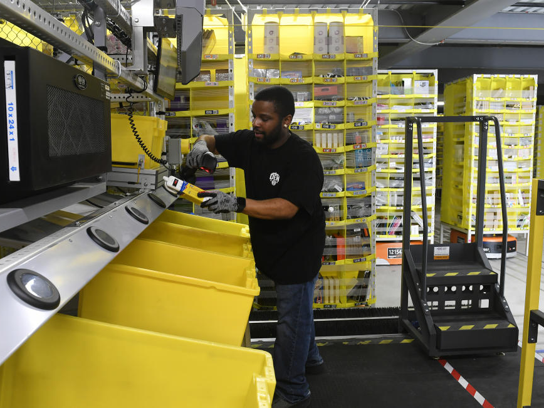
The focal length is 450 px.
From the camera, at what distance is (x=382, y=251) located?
708 cm

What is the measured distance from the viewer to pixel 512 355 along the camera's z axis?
3775 mm

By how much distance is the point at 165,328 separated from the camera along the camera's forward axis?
5.57 ft

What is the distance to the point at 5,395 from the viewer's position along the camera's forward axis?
4.12 feet

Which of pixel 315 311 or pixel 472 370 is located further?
pixel 315 311

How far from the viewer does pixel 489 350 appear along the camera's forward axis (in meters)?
3.66

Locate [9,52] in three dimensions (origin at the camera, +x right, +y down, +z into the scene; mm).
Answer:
(-606, -349, 1045)

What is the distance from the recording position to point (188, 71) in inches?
104

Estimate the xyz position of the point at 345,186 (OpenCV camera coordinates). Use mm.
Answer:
(768, -184, 4675)

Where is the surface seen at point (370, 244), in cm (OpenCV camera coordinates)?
(106, 44, 478)

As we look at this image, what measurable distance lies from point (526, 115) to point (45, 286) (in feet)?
25.9

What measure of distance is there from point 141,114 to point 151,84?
606mm

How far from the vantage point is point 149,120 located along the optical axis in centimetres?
241

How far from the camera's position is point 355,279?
4817mm

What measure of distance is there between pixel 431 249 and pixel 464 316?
642mm

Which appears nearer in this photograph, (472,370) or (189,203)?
(472,370)

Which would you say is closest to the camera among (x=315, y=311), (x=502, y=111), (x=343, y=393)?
(x=343, y=393)

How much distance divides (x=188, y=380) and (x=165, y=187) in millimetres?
1177

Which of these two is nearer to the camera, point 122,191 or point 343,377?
point 122,191

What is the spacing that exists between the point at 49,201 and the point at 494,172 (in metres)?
7.27

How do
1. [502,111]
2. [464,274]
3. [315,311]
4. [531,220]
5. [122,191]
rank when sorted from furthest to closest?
[502,111]
[315,311]
[464,274]
[122,191]
[531,220]

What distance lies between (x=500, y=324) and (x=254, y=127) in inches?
105

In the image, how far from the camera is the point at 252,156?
2949 millimetres
